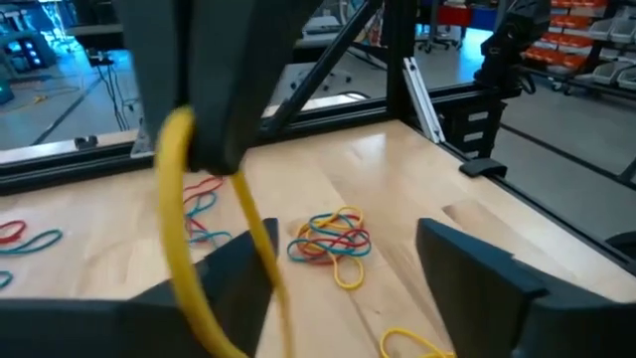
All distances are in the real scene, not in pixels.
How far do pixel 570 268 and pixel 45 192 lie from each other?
0.621 meters

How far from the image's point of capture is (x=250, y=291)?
0.076 m

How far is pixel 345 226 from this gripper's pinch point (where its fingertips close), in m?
0.237

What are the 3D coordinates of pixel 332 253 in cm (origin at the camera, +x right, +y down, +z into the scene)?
(1.1, 6.8, 30.8)

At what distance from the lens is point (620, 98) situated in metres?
2.723

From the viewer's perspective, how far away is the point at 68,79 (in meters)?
4.079

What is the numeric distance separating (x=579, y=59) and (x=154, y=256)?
3.678 metres

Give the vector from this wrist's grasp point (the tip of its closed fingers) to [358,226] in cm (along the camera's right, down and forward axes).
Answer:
(2.9, 2.7, 22.9)

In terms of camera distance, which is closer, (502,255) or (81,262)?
(502,255)

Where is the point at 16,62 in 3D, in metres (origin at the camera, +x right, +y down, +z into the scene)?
(-3.658, -1.443, 3.840)

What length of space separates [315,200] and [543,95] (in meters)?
3.385

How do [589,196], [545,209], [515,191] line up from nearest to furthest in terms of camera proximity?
[545,209], [515,191], [589,196]

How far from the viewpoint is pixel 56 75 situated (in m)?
4.052

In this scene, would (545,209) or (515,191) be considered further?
(515,191)

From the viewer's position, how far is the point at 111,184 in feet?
1.462

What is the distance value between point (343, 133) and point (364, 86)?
279.2cm

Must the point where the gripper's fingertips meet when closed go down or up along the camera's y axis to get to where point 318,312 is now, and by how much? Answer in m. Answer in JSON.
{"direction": "down", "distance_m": 0.085}

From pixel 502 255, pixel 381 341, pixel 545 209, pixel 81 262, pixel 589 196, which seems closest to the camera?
pixel 502 255

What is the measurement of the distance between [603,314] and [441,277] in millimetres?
46

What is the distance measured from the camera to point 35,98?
3.532 metres

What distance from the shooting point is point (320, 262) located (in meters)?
0.304

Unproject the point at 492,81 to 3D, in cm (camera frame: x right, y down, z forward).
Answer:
(33.6, -19.8, 62.6)

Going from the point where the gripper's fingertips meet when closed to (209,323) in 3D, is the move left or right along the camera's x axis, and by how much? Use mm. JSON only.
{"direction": "left", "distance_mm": 29}

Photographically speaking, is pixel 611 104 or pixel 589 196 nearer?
pixel 589 196

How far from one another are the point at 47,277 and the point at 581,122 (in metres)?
3.112

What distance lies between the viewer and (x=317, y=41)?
0.934 m

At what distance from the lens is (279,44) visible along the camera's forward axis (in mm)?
63
